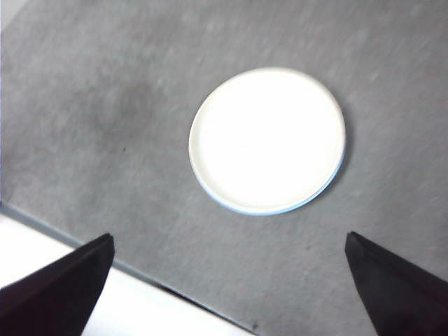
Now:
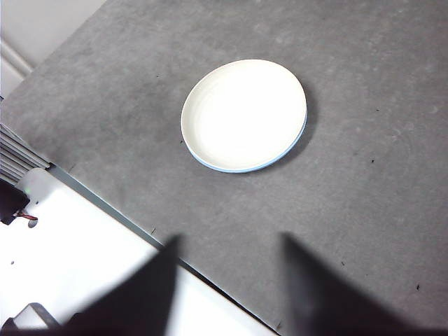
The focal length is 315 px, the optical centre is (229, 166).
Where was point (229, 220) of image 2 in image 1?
[187, 224]
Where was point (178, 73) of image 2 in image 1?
[110, 75]
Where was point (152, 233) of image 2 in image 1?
hidden
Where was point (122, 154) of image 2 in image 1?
[62, 173]
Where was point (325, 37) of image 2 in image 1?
[256, 15]
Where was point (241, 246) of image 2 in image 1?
[202, 249]
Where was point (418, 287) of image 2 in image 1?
hidden
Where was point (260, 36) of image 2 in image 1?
[190, 22]
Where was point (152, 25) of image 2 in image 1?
[74, 27]
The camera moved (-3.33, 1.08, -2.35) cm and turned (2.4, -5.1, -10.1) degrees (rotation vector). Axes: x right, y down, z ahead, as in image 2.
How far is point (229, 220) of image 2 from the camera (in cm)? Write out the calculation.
Match in image 1: (187, 224)
Lens distortion: small
Without the rotation = (187, 224) rotated by (-2.4, 5.1, 10.1) degrees = (204, 231)
Disparity in x = 204 − 229 = -25 px
Pixels from centre = 204 − 229 = -25 px
Depth = (focal length × move right − pixels from centre × move ahead) ÷ disparity = (315 × (-3.33) − (-25) × (-2.35)) ÷ (-25) = (-1048.95 − 58.75) ÷ (-25) = -1107.7 ÷ (-25) = 44.3 cm
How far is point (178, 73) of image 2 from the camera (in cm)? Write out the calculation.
Match in image 1: (110, 75)
Lens distortion: small
Without the rotation = (110, 75) rotated by (-2.4, 5.1, 10.1) degrees = (158, 75)
Disparity in x = 158 − 178 = -20 px
Pixels from centre = 158 − 229 = -71 px
Depth = (focal length × move right − pixels from centre × move ahead) ÷ disparity = (315 × (-3.33) − (-71) × (-2.35)) ÷ (-20) = (-1048.95 − 166.85) ÷ (-20) = -1215.8 ÷ (-20) = 60.8 cm
